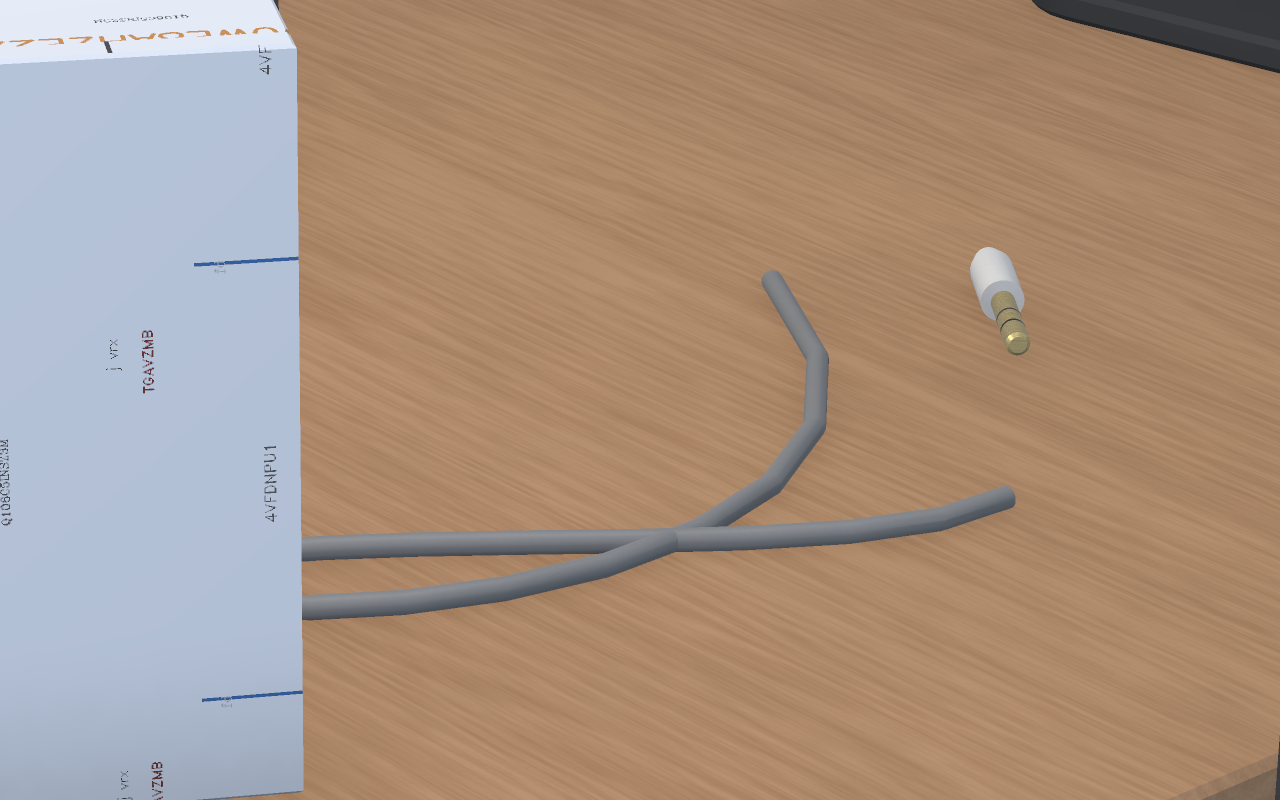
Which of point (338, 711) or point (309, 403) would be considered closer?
point (338, 711)

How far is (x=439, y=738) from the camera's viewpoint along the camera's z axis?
106.4cm

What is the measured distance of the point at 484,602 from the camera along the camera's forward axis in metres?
1.123

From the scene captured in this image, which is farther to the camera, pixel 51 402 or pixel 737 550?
pixel 737 550

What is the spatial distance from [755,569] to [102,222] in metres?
0.224

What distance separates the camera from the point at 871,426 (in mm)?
1223

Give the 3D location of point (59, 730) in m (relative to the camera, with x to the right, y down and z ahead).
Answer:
(-0.119, 0.068, 1.021)

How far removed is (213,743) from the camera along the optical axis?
1030 millimetres

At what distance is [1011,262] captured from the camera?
1303mm

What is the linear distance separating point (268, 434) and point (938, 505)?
228 mm

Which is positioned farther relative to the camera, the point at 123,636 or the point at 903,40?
the point at 903,40

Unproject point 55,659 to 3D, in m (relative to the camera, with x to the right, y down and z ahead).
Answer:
(-0.119, 0.053, 1.014)

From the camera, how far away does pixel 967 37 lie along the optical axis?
149.7 centimetres

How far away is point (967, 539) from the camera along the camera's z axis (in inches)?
45.77

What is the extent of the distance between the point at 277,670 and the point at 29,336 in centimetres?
9.2

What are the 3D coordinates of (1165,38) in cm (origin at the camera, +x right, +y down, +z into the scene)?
(15.7, -10.8, 149.1)

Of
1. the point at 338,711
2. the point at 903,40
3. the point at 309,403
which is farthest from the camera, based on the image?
the point at 903,40

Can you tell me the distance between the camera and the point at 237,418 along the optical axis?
100.3cm

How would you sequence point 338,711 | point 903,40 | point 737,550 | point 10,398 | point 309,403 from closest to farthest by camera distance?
point 10,398 < point 338,711 < point 737,550 < point 309,403 < point 903,40

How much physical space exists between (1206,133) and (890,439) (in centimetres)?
24.5

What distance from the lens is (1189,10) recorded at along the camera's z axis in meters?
1.493

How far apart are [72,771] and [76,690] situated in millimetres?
18

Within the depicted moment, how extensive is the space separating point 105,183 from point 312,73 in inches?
18.99
